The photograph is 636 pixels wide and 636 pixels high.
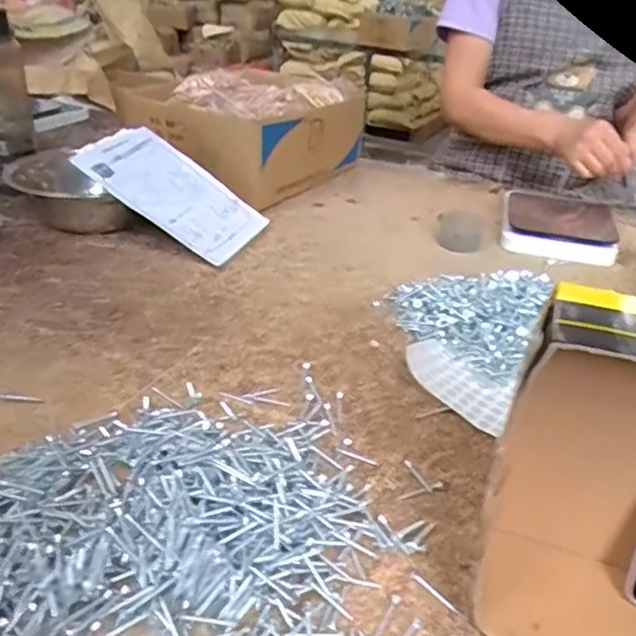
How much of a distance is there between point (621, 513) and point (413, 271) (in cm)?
42.2

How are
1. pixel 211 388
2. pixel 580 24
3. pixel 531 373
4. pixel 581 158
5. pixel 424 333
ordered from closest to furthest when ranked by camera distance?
pixel 531 373 < pixel 211 388 < pixel 424 333 < pixel 581 158 < pixel 580 24

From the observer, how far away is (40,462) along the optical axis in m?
0.417

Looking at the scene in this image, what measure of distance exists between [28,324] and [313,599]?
15.95 inches

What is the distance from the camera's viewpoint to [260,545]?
37.0 centimetres

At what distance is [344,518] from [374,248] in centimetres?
44.1

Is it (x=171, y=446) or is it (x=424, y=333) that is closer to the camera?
(x=171, y=446)

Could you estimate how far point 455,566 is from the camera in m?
0.393

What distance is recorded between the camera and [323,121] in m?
0.935

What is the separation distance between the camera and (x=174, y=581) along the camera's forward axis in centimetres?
35.5

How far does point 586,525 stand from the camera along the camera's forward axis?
1.298 feet

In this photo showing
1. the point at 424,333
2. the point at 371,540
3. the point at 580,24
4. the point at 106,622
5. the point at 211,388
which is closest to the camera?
the point at 106,622

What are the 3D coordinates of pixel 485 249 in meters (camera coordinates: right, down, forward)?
(0.230, -0.094, 0.841)

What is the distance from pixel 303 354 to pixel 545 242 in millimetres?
418

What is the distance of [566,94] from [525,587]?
3.136ft

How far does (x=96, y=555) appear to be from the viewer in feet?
1.188

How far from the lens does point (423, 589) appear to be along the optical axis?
1.235 ft

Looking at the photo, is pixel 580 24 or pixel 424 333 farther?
pixel 580 24

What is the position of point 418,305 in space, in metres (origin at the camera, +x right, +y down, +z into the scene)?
(0.107, -0.013, 0.651)

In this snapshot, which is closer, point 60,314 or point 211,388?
point 211,388

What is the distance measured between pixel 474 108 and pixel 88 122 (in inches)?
31.54

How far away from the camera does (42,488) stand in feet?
1.329

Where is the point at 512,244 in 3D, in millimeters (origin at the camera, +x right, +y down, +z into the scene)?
(266, -100, 840)
